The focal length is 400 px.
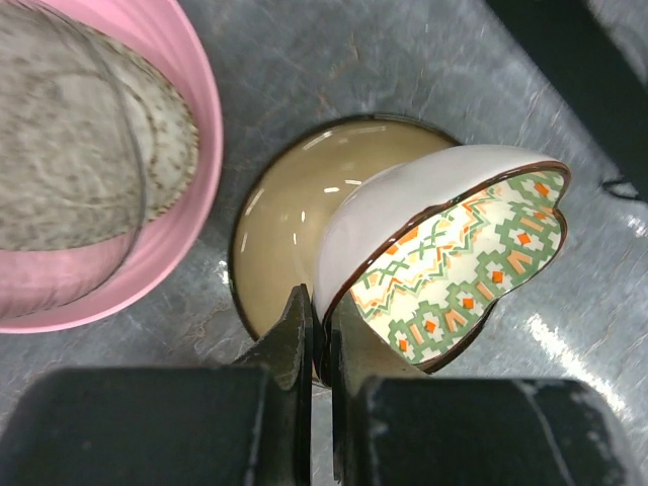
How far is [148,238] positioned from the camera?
21.2cm

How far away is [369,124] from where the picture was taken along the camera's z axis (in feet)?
0.544

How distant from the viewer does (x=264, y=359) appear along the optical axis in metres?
0.080

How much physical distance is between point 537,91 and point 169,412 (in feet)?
0.890

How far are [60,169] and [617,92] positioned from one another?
0.275 m

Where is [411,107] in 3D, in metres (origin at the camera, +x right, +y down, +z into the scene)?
(0.048, -0.080, 0.231)

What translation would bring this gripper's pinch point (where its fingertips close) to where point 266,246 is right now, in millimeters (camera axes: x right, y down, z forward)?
(-28, -17, 38)

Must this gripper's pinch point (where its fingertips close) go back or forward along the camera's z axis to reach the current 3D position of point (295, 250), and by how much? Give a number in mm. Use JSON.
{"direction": "forward", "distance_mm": 53}

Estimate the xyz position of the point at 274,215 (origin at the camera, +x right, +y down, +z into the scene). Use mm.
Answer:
(-25, -13, 184)

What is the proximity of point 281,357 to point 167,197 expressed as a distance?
0.490 feet

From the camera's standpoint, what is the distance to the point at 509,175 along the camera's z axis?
0.319 ft

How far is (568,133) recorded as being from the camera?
0.248 meters

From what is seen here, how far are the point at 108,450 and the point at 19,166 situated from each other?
0.735 ft

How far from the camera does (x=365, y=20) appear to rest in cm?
21.7

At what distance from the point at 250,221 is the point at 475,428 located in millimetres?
149

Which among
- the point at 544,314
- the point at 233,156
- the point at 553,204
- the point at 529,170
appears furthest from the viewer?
the point at 544,314

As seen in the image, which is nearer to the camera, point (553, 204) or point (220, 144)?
point (553, 204)

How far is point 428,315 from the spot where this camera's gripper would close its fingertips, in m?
0.052

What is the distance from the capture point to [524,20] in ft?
0.624

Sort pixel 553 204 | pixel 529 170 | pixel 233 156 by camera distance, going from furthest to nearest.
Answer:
1. pixel 233 156
2. pixel 553 204
3. pixel 529 170

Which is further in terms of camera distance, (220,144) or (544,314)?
(544,314)

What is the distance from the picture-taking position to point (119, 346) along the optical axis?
0.775ft

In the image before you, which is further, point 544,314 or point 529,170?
point 544,314

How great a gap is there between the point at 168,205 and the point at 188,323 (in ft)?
0.257

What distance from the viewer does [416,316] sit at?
172 millimetres

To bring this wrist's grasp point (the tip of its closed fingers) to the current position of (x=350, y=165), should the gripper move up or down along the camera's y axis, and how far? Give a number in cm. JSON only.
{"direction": "up", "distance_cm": 5.5}

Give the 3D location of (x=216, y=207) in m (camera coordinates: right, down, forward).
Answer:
(-0.065, -0.021, 0.227)
